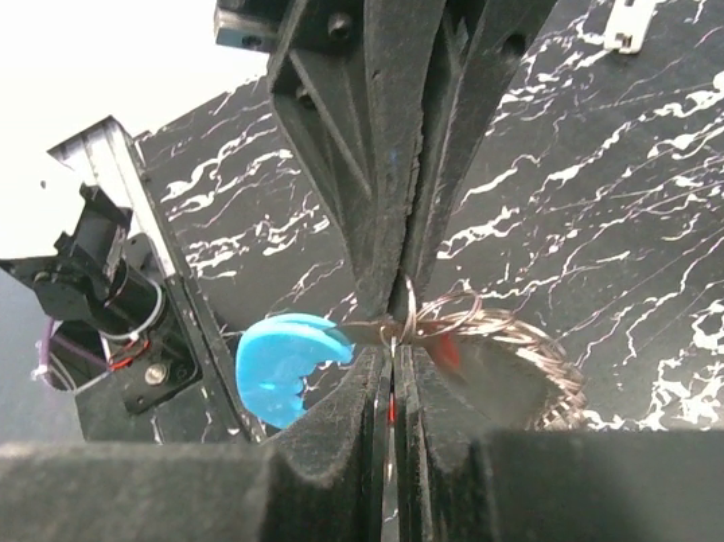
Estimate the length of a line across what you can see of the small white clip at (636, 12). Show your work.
Actual size ≈ 4.0 cm
Opposite edges: (614, 4), (650, 18)
Size in the image = √((650 − 614)² + (18 − 4)²) = 39 px
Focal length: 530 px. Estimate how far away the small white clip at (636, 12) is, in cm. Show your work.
Distance from the camera = focal length × actual size ÷ size in the image = 530 × 4.0 ÷ 39 = 54.4 cm
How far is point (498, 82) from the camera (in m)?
0.13
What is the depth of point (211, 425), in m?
0.43
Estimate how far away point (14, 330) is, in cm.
53.2
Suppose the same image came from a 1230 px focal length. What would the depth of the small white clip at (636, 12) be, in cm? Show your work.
Distance from the camera = focal length × actual size ÷ size in the image = 1230 × 4.0 ÷ 39 = 126.2 cm
